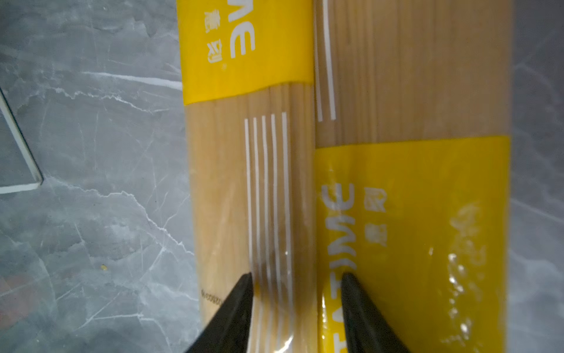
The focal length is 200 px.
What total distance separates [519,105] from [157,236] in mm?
232

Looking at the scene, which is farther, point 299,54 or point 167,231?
point 167,231

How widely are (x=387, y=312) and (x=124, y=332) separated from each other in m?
0.24

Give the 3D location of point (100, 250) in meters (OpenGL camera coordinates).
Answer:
(-0.188, -0.072, -0.191)

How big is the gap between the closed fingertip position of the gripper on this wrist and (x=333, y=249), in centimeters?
2.4

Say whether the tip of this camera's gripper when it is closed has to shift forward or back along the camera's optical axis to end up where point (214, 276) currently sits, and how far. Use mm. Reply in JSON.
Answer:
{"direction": "forward", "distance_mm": 31}

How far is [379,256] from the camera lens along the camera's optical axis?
9.1cm

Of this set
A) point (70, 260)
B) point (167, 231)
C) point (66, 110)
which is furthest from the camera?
point (70, 260)

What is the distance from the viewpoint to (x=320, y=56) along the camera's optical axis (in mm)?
98

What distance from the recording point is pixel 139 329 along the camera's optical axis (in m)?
0.18

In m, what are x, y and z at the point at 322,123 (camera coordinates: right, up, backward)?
(0.014, 0.022, -0.099)

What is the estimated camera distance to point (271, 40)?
94 millimetres

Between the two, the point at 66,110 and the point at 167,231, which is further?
the point at 66,110

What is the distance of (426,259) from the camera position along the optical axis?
3.46 inches

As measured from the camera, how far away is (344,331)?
0.09 metres

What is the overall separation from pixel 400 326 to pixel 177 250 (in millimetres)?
154

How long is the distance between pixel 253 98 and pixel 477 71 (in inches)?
3.89

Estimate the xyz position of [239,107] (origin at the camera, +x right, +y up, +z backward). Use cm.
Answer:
(-2.9, 3.1, -10.3)

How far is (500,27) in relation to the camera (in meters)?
0.08

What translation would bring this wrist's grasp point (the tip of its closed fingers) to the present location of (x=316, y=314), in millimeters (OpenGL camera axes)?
(12, -16, -2)

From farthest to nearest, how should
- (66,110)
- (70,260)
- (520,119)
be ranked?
(70,260) > (66,110) > (520,119)

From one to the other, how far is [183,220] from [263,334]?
0.09m

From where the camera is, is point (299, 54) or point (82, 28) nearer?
point (299, 54)

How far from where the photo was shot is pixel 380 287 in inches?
3.55

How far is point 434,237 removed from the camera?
87mm

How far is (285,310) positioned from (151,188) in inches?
5.38

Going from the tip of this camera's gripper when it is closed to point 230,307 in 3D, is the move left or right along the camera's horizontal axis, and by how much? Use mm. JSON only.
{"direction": "left", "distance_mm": 22}
